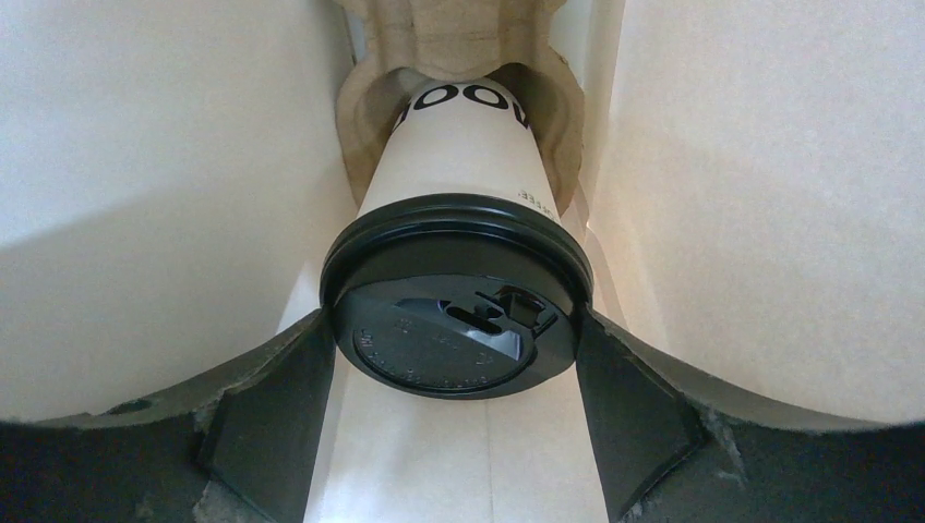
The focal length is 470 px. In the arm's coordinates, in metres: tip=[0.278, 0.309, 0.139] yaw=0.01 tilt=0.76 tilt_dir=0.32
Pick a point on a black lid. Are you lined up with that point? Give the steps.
Black lid: pixel (457, 272)
Spot straight below the gripper: (455, 316)
Offset right in the image ~ -0.009 m
Offset up in the image ~ 0.029 m
Image right, in the arm's axes = (cos(yaw), sin(yaw)) = (cos(0.01), sin(0.01)) = (1.000, 0.010)
Image up, in the arm's axes = (-sin(yaw), cos(yaw)) = (-0.010, 1.000)
Move = offset right * image right + offset up * image up = -0.009 * (1.000, 0.010) + 0.029 * (-0.010, 1.000) = (-0.009, 0.029) m
New position = tip + move = (0.278, 0.309) + (-0.009, 0.029) = (0.269, 0.338) m
Length of the move = sqrt((-0.009)**2 + 0.029**2) = 0.030 m
Lined up (within 0.02 m)? 0.030 >= 0.02, so no
